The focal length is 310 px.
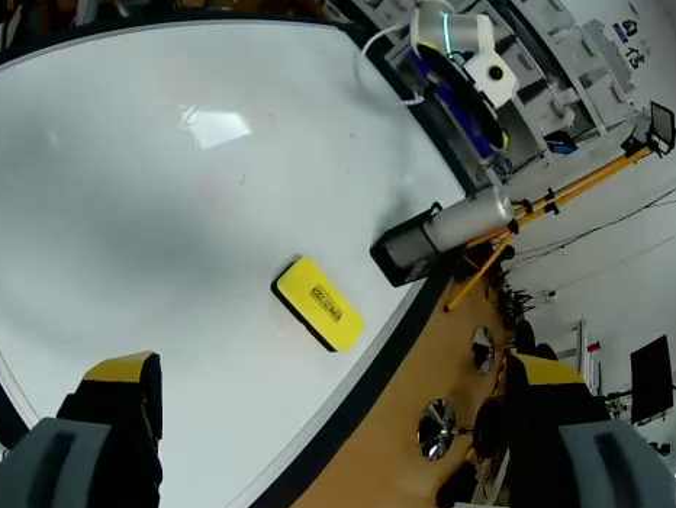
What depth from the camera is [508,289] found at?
2.46m

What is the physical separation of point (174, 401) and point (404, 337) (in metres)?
0.32

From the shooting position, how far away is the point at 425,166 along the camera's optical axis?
25.25 inches

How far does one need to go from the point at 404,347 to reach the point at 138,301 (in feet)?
1.13

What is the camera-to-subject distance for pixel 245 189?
1.123 ft

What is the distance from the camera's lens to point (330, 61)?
0.56 metres

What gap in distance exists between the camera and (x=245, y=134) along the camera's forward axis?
366 millimetres

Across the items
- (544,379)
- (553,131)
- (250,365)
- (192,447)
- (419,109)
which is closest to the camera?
(544,379)

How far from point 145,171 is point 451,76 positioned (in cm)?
42.4

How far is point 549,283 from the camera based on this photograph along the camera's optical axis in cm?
233.0

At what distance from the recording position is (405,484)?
1242 mm

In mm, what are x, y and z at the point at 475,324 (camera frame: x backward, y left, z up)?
(-2069, -1011, -536)

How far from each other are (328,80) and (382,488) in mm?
1632

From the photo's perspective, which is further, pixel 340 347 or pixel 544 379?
pixel 340 347

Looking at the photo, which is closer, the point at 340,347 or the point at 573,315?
the point at 340,347

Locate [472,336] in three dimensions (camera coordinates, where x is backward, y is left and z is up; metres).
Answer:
(-2.001, -0.960, -0.604)

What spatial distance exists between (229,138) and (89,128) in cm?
18.1

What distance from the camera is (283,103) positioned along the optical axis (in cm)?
42.7

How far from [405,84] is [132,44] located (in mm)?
700

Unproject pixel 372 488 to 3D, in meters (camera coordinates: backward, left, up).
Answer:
(-1.129, -0.163, -1.116)

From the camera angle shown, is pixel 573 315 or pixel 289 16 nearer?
pixel 289 16

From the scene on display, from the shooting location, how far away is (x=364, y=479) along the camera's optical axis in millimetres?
1128

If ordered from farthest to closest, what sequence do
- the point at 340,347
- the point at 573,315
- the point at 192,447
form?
the point at 573,315
the point at 340,347
the point at 192,447
